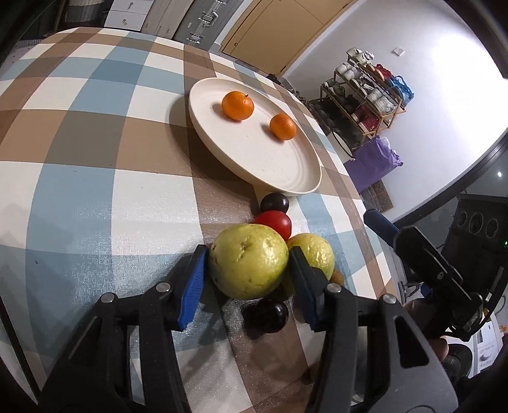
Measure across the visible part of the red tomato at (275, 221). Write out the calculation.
Actual size ≈ 3.1 cm
Edges: (260, 213), (291, 230)
Size in pixels = √((291 - 260)² + (230 - 213)²) = 35 px
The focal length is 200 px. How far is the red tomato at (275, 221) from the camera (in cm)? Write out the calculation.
Depth = focal length · actual size / size in pixels = 200 · 3.1 / 35 = 17.7 cm
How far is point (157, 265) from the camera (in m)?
0.12
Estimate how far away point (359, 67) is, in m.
1.48
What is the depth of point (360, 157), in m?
1.48
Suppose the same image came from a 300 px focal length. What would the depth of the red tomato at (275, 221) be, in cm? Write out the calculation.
Depth = focal length · actual size / size in pixels = 300 · 3.1 / 35 = 26.6 cm
